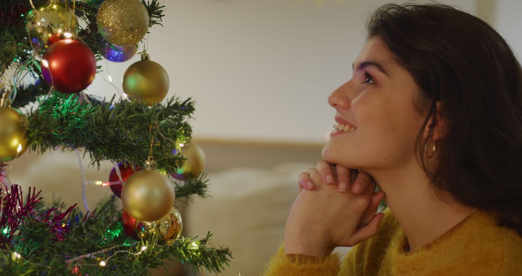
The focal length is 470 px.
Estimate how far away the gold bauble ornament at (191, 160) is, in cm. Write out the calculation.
Edges: (197, 144), (180, 180)
Real size ≈ 8.7 cm
Size in pixels = √((197 − 180)² + (180 − 144)²) = 40 px
Depth = focal length × real size / size in pixels = 470 × 8.7 / 40 = 102.2 cm
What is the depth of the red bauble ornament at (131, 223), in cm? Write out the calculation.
Edges: (123, 210), (139, 239)
Real size ≈ 6.2 cm
Size in pixels = √((139 − 123)² + (239 − 210)²) = 33 px
Depth = focal length × real size / size in pixels = 470 × 6.2 / 33 = 88.3 cm
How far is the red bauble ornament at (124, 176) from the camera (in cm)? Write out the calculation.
Edges: (137, 165), (116, 196)
Real size ≈ 7.7 cm
Size in pixels = √((137 − 116)² + (196 − 165)²) = 37 px
Depth = focal length × real size / size in pixels = 470 × 7.7 / 37 = 97.8 cm
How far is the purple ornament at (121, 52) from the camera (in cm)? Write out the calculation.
Edges: (104, 54), (136, 52)
Real size ≈ 6.1 cm
Size in pixels = √((136 − 104)² + (54 − 52)²) = 32 px
Depth = focal length × real size / size in pixels = 470 × 6.1 / 32 = 89.6 cm
